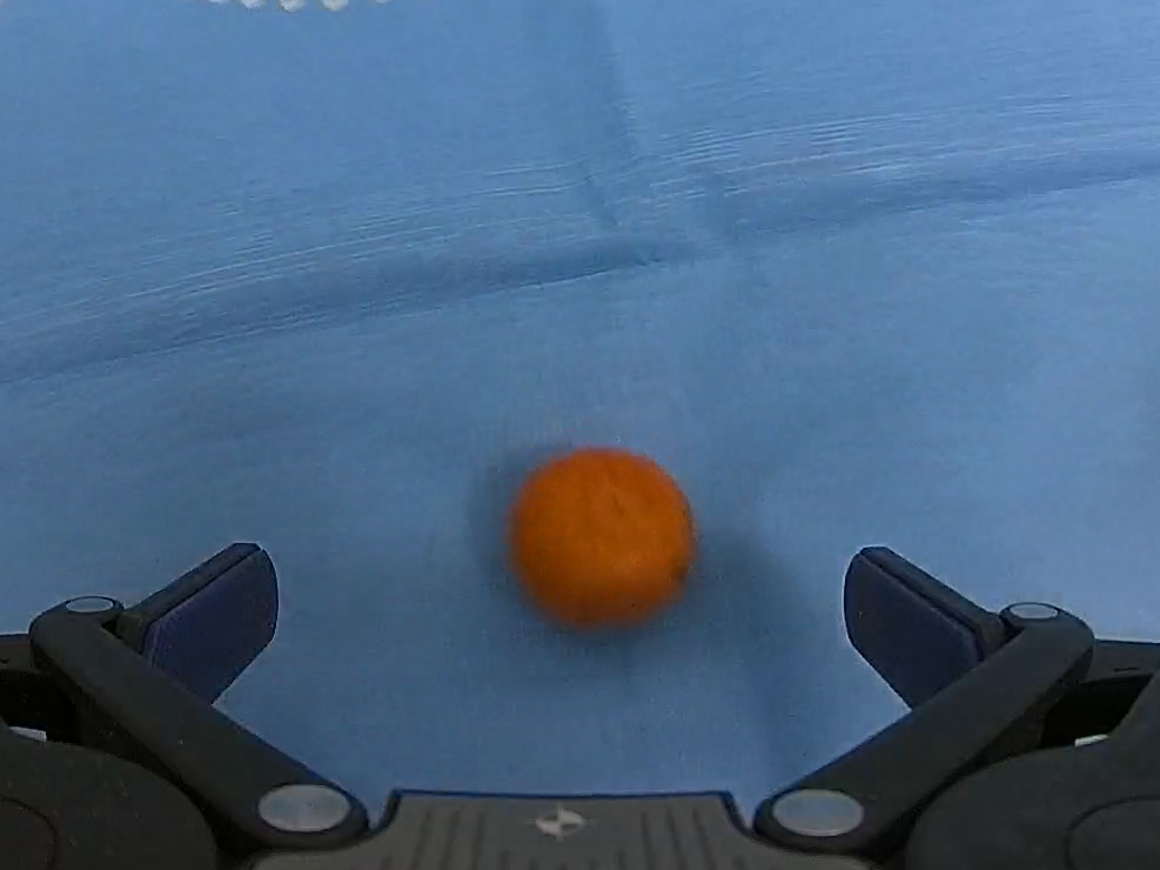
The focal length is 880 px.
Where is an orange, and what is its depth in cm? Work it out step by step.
Location: (602, 551)
Endpoints: (508, 538), (696, 538)
Span in pixels = 696 - 508 = 188 px
True span ≈ 3.8 cm
Depth = focal length · true span / span in pixels = 880 · 3.8 / 188 = 17.8 cm
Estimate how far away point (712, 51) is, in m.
0.236
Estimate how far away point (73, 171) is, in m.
0.241
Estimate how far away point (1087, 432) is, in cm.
18.2
